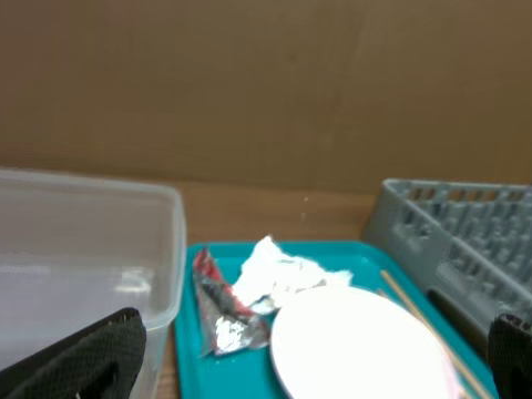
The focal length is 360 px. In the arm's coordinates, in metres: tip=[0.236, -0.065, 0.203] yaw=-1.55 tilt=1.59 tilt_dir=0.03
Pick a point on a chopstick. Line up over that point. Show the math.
Chopstick: pixel (458, 364)
Spot straight below the gripper: below the image
Offset right in the image ≈ 0.218 m
Offset up in the image ≈ 0.211 m
Image right, in the arm's axes = (cos(yaw), sin(yaw)) = (cos(-1.55), sin(-1.55)) = (0.021, -1.000)
Image up, in the arm's axes = (-sin(yaw), cos(yaw)) = (1.000, 0.021)
Move = offset right × image right + offset up × image up = 0.218 × (0.021, -1.000) + 0.211 × (1.000, 0.021) = (0.216, -0.214) m
Target = tip + move = (0.236, -0.065) + (0.216, -0.214) = (0.452, -0.279) m
Distance to move = √(0.216² + (-0.214)²) = 0.304 m
Lined up to begin with (within 0.02 m)? 0.304 ≥ 0.02, so no
